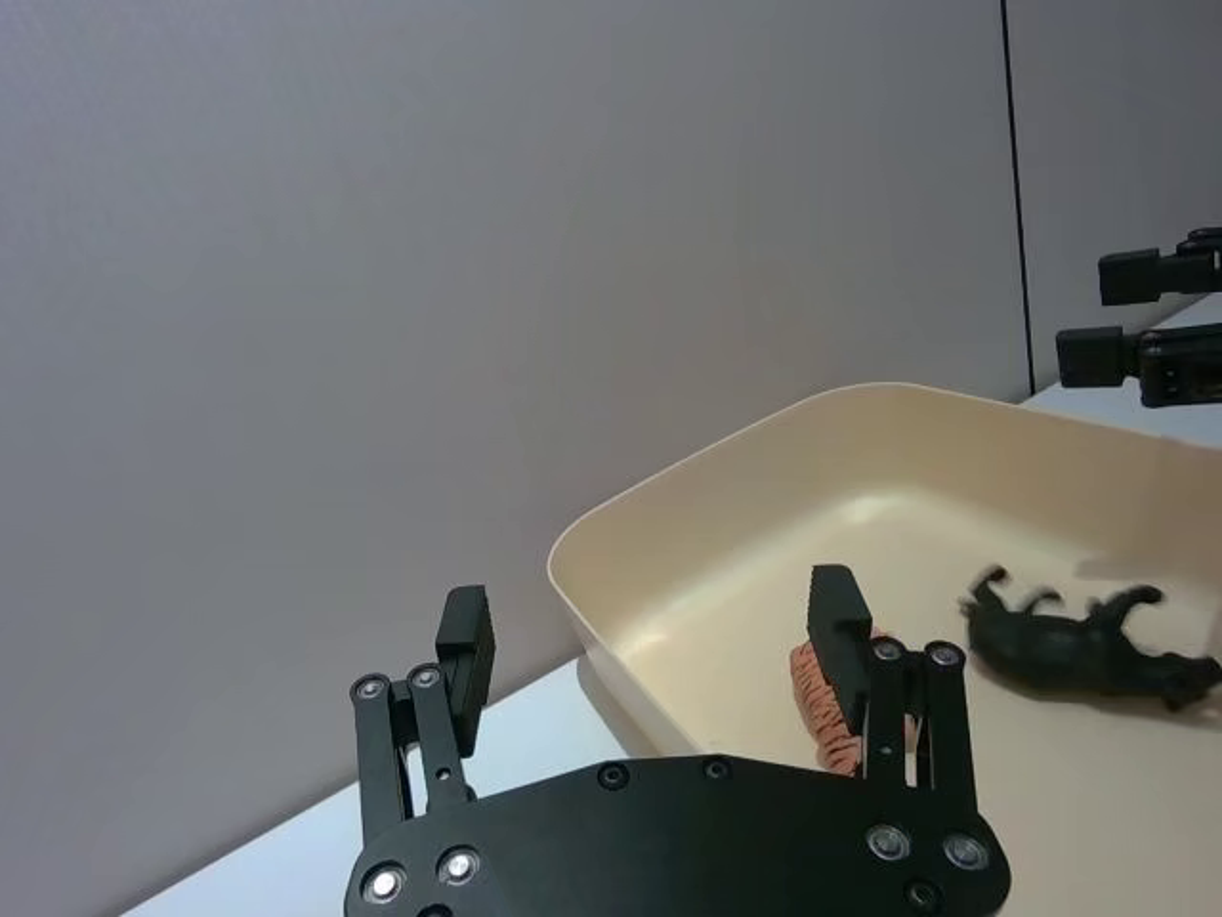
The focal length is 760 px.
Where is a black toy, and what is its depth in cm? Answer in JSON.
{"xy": [1079, 652], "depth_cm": 29.9}
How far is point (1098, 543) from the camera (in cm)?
35.9
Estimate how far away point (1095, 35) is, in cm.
49.0
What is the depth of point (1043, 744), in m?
0.29
